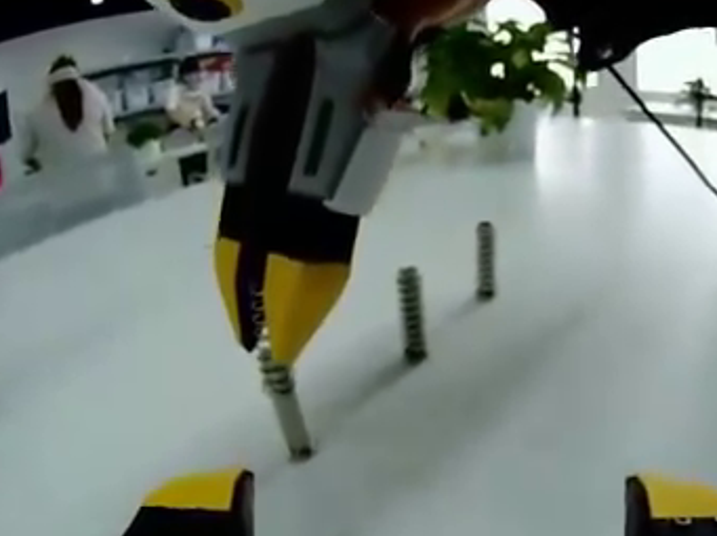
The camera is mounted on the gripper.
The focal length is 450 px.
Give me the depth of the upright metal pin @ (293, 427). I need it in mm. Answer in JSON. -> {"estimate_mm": 201}
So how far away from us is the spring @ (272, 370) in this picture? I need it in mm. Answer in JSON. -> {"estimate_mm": 187}
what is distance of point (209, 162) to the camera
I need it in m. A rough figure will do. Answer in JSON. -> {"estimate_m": 3.03}
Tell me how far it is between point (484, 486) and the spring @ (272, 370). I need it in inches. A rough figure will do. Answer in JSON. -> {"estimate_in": 4}
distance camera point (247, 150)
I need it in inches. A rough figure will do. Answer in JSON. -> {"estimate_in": 7}
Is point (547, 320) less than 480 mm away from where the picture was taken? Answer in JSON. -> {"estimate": true}
